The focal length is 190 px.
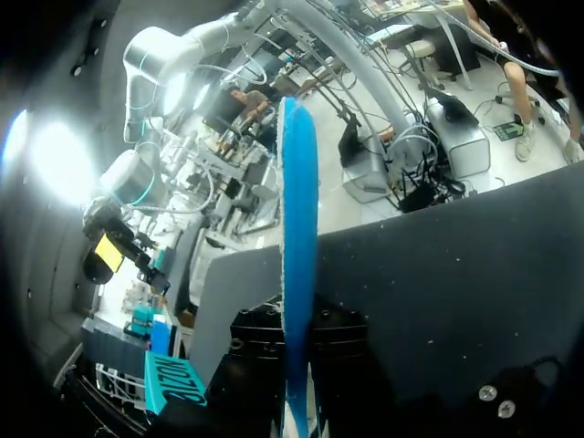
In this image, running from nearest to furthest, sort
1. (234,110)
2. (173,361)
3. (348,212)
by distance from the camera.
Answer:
(173,361) → (348,212) → (234,110)

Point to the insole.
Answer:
(298, 275)

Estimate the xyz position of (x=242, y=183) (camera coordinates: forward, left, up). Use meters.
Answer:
(2.350, 0.708, 0.526)

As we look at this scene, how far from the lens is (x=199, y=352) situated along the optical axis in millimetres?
414

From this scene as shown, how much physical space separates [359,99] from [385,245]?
224.6 centimetres

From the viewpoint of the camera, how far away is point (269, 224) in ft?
6.170

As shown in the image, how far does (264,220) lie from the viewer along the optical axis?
77.20 inches

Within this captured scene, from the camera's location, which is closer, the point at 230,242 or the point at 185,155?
the point at 230,242

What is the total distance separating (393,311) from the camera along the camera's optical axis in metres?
0.157

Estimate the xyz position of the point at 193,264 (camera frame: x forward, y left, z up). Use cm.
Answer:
(107.7, 65.7, -24.7)

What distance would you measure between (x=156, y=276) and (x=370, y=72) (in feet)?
2.937

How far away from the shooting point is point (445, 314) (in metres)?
0.117

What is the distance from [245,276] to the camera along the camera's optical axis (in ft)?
1.294

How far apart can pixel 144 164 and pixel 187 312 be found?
1.105 meters

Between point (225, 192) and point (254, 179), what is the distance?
651mm

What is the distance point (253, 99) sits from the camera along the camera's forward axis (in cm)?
192.4

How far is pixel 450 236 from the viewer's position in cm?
14.3

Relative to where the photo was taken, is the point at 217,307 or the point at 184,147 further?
the point at 184,147
